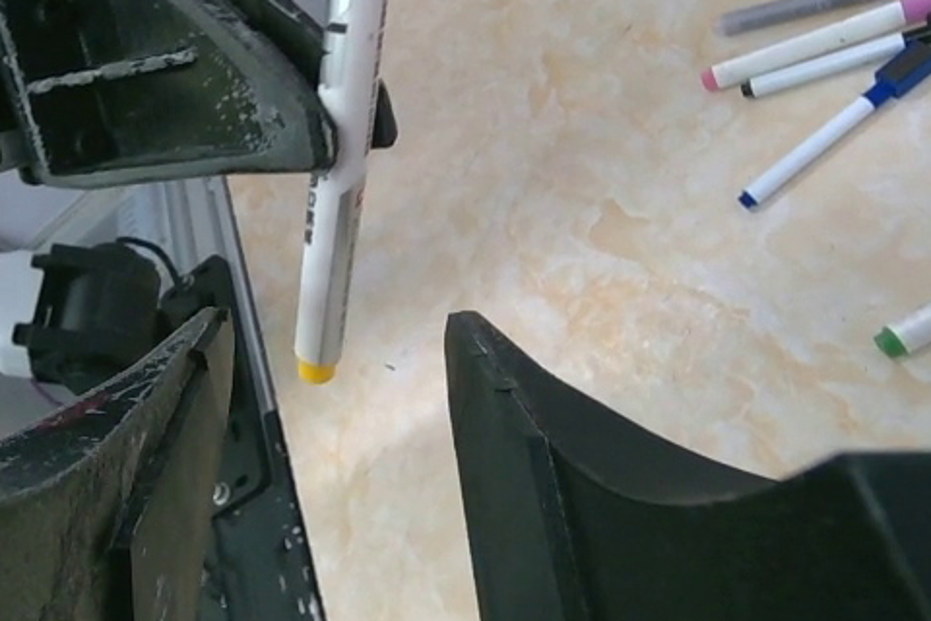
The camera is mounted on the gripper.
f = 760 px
The green cap at (889, 342) sits 269 mm from the gripper's fingertips.
